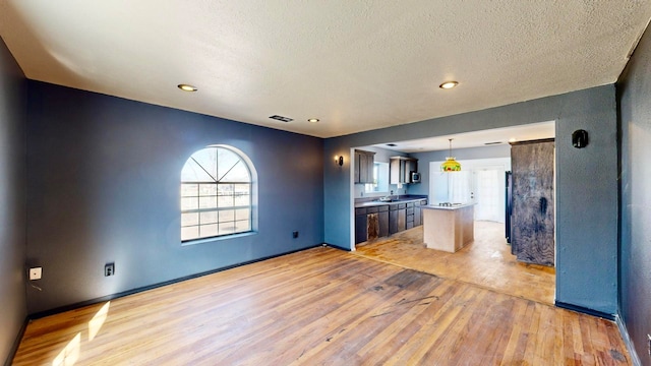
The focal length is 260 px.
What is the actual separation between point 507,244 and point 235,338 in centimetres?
582

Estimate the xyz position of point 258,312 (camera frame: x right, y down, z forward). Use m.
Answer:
(-0.70, 1.37, 2.72)

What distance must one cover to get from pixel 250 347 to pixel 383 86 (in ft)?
8.92

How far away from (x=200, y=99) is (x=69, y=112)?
132cm

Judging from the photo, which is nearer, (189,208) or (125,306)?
(125,306)

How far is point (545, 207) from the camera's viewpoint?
424 cm

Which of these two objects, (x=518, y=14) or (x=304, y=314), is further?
(x=304, y=314)

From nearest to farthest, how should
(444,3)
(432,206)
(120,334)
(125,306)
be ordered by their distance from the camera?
(444,3)
(120,334)
(125,306)
(432,206)

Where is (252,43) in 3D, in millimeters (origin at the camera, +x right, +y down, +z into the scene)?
(-517, -994, 1838)

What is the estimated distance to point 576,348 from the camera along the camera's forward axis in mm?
2123

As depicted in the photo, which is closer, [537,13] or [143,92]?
[537,13]

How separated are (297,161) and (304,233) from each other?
57.4 inches

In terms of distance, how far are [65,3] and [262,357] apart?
8.62 ft

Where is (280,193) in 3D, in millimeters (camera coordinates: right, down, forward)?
(-839, 198, 4793)

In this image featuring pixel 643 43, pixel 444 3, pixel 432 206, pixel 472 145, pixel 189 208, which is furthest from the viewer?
pixel 472 145

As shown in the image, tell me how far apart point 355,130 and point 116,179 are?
12.0 ft

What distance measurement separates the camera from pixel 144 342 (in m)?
2.23

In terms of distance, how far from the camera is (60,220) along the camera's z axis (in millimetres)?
2721

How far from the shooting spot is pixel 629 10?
1486 mm

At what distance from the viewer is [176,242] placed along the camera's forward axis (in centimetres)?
352

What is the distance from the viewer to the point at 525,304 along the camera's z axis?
2.89 meters

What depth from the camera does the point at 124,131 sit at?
3.11 meters

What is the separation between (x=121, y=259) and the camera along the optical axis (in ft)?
10.1
